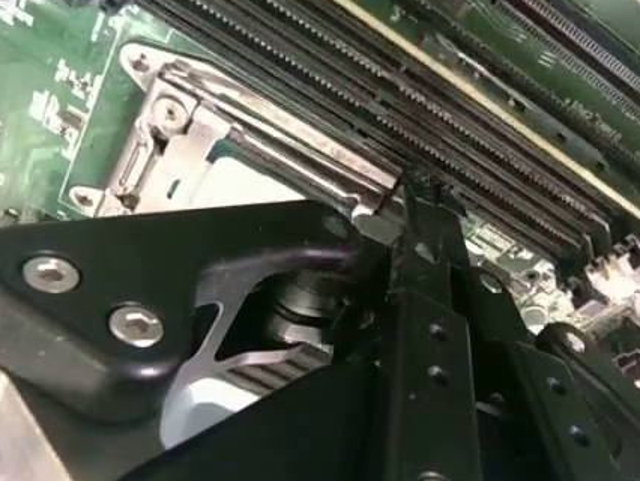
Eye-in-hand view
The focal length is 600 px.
Can you see whether the point at (35, 239) or the point at (501, 355) is farther from the camera?
A. the point at (501, 355)
B. the point at (35, 239)
-> A
How far into the scene is the point at (86, 122), counting from the camera?
A. 6.7 in
B. 21.2 in
C. 3.8 in
D. 11.9 in
-> A
Does the point at (254, 247) or the point at (385, 478) sit farther from the camera?
A. the point at (385, 478)
B. the point at (254, 247)
-> B
Which is closer to the camera if you compare the point at (382, 244) and the point at (616, 226)?
A. the point at (616, 226)
B. the point at (382, 244)
-> B
What's the distance between the point at (385, 478) and the point at (501, 355)?
A. 1.7 in
B. 0.9 in
-> A
